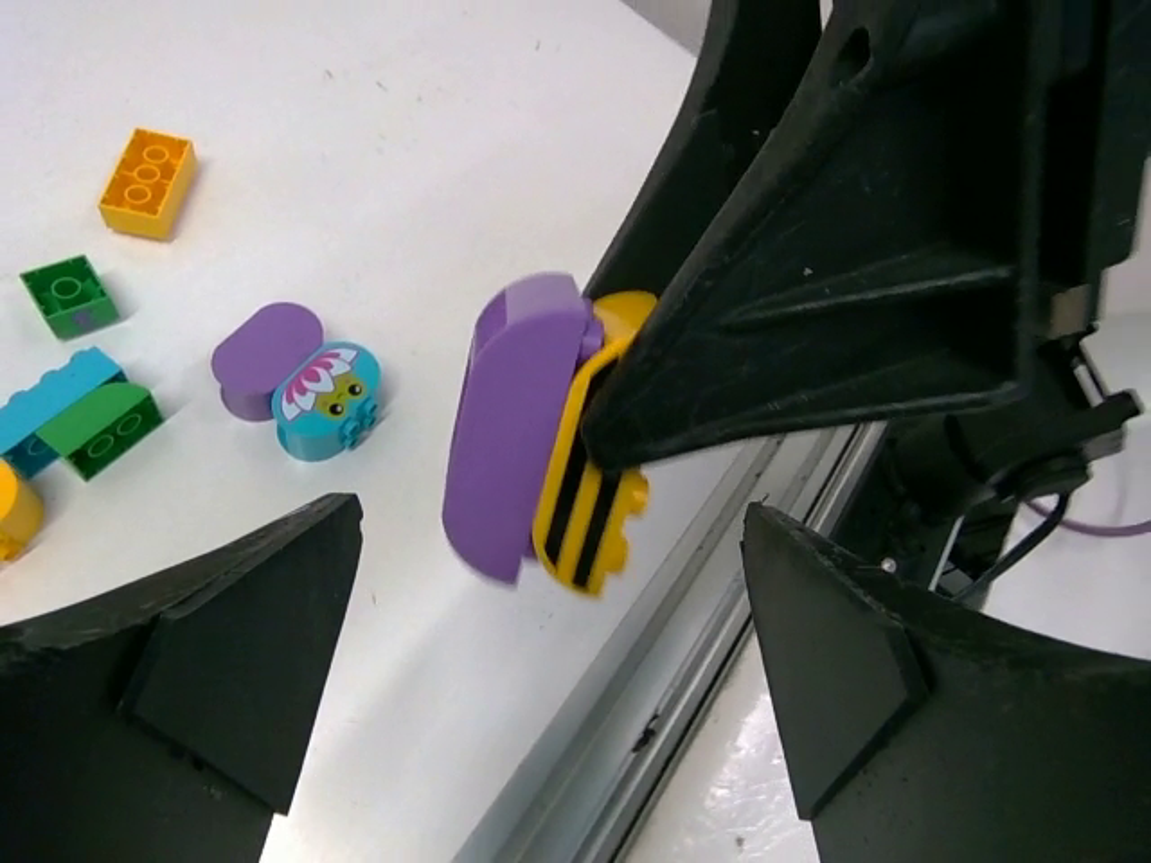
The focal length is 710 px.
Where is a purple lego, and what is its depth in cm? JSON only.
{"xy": [536, 331], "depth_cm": 13.1}
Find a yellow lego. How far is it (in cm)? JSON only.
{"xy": [146, 193], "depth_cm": 40.2}
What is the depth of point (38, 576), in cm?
32.3
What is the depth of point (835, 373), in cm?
13.4
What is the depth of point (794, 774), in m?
0.11
